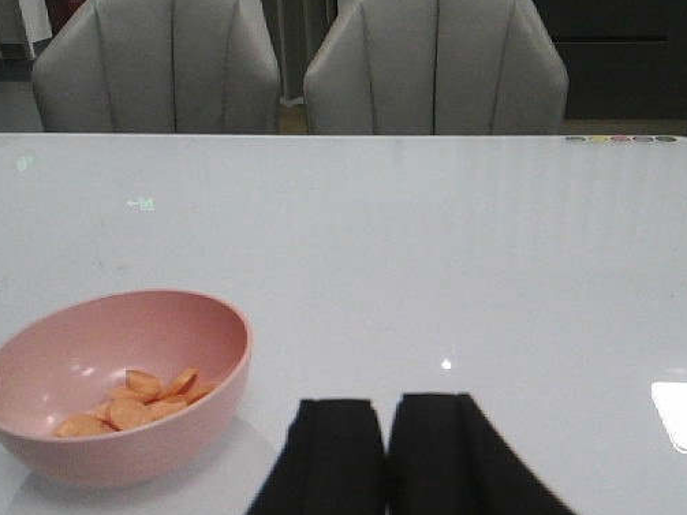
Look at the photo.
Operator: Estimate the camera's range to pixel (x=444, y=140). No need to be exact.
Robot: 88 cm
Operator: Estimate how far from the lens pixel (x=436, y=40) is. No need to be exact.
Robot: 128 cm
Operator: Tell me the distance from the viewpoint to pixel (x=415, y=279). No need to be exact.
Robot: 54 cm
